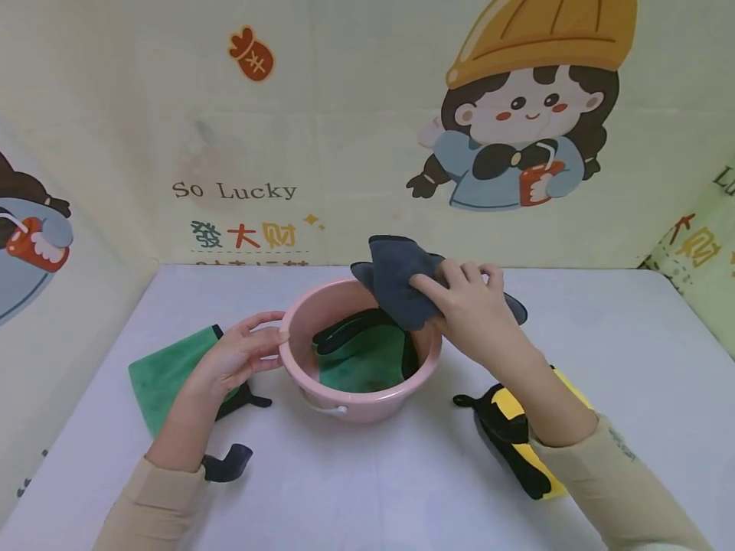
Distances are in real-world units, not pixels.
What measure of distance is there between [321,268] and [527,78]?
474 mm

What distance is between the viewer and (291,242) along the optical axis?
2.214 feet

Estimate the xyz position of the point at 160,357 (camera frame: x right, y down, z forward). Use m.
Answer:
(-0.323, 0.142, 0.532)

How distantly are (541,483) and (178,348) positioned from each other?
53.5 centimetres

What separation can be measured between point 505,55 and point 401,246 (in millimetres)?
302

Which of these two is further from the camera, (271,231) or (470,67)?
(271,231)

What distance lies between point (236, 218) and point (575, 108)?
548 mm

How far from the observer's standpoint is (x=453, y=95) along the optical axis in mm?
473

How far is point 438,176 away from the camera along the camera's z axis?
1.869 ft

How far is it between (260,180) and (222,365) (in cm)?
33.8

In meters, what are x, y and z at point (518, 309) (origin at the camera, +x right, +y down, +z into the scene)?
(0.165, 0.042, 0.399)

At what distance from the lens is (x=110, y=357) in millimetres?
561

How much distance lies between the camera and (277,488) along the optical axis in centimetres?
43.5

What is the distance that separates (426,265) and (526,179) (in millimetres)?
305

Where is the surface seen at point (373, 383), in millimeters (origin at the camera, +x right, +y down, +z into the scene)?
(7, 156, 462)

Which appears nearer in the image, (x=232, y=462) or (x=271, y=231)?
(x=232, y=462)

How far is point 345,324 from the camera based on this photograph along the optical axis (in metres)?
0.53

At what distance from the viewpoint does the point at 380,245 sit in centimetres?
36.7

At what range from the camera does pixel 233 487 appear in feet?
1.42

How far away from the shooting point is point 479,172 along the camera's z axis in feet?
1.83

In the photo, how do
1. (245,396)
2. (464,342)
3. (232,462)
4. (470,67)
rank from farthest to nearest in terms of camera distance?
(245,396) → (470,67) → (232,462) → (464,342)

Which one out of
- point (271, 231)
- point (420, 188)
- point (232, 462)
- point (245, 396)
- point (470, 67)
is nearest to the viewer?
point (232, 462)
